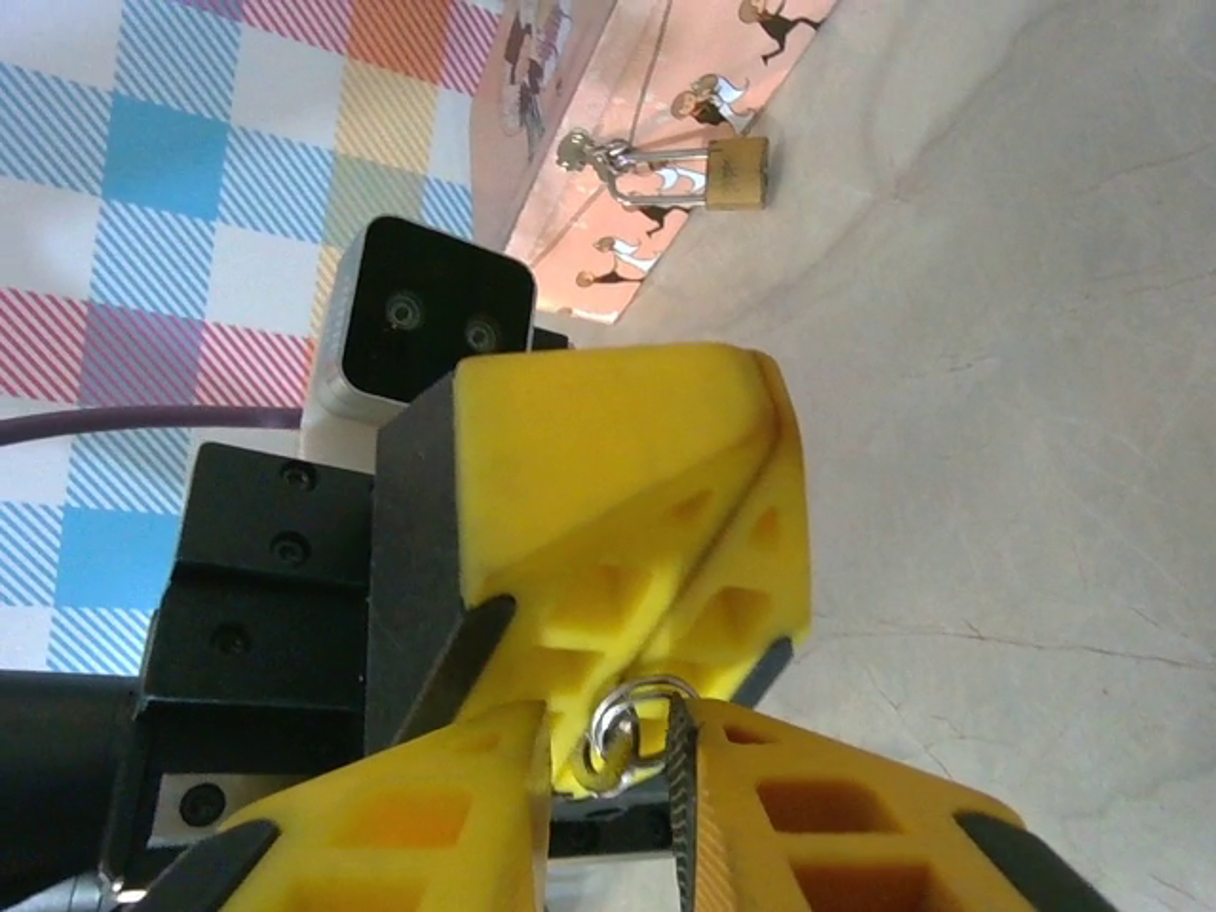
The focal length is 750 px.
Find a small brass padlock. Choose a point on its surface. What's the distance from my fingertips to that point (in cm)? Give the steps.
Where the fingertips would meet: pixel (611, 740), depth ≈ 9.3 cm
Small brass padlock: pixel (732, 181), depth ≈ 32.4 cm
Forward = object depth - fingertip depth = 32.4 - 9.3 = 23.1 cm
Right of the fingertips ≈ 5.7 cm
Down from the fingertips ≈ -15.6 cm
Distance = sqrt(forward^2 + right^2 + down^2) = sqrt(23.1^2 + 5.7^2 + (-15.6)^2) = 28.5 cm
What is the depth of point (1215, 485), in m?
0.163
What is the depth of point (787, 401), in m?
0.084
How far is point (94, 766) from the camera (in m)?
0.152
